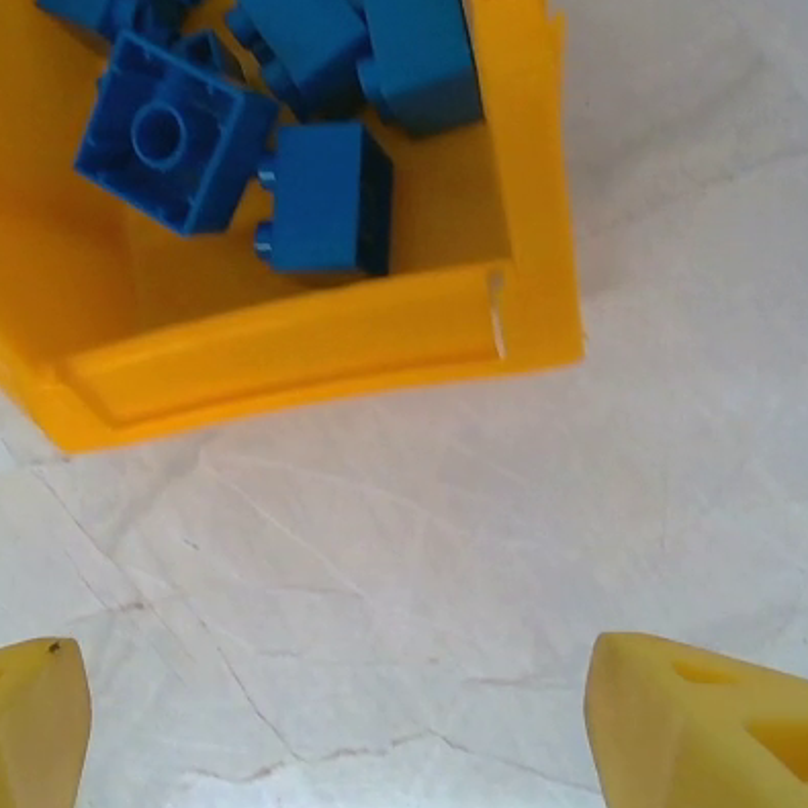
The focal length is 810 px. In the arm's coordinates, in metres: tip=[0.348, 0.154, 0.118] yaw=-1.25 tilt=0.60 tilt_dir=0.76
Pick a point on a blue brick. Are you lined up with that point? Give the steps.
Blue brick: at (174, 142)
Where the gripper would land if lowered vertically: (455, 550)
Offset right in the image ~ -0.051 m
Offset up in the image ~ 0.091 m
Image right, in the arm's axes = (cos(yaw), sin(yaw)) = (cos(-1.25), sin(-1.25)) = (0.315, -0.949)
Image up, in the arm's axes = (-sin(yaw), cos(yaw)) = (0.949, 0.315)
Move = offset right * image right + offset up * image up = -0.051 * (0.315, -0.949) + 0.091 * (0.949, 0.315) = (0.070, 0.077) m
New position = tip + move = (0.348, 0.154) + (0.070, 0.077) = (0.418, 0.231) m
Length of the move = sqrt(0.070**2 + 0.077**2) = 0.104 m
Lined up (within 0.02 m)? 0.104 >= 0.02, so no
